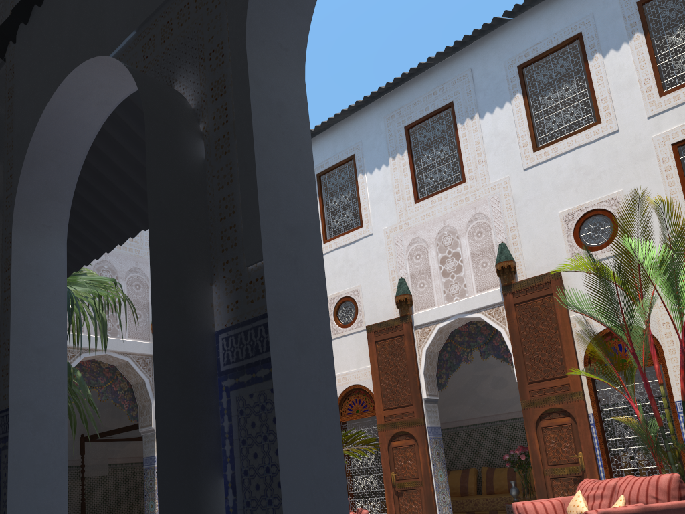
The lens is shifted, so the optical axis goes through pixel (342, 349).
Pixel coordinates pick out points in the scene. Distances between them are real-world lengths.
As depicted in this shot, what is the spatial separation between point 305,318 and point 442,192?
5.77m

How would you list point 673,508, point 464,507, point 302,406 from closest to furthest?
point 302,406
point 673,508
point 464,507

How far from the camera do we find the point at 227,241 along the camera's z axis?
1.22 meters

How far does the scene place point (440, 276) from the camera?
20.6 ft

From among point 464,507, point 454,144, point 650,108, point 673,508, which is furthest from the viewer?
point 454,144

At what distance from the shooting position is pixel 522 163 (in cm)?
579

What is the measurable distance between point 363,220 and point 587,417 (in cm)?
345

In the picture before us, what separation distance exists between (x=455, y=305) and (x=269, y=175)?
5.30m

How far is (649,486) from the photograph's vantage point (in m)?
3.52

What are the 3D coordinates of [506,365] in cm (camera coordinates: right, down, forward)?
(227, 21, 815)

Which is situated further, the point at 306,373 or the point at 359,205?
the point at 359,205

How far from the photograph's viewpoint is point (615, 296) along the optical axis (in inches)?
163

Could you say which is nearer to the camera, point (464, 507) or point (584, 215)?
point (584, 215)

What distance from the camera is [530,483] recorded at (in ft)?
21.0

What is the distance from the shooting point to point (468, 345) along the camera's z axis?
627cm

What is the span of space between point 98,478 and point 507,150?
276 inches

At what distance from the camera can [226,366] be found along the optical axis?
3.89ft

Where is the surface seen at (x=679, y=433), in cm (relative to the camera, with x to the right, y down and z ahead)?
(270, 67, 470)

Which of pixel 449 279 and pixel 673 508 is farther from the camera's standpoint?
pixel 449 279

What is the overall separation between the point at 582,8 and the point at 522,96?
91cm

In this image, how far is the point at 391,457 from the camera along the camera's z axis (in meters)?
6.34

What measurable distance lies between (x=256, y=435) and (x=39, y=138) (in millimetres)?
1087

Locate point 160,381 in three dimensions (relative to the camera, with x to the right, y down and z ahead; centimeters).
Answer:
(-34, 6, 109)
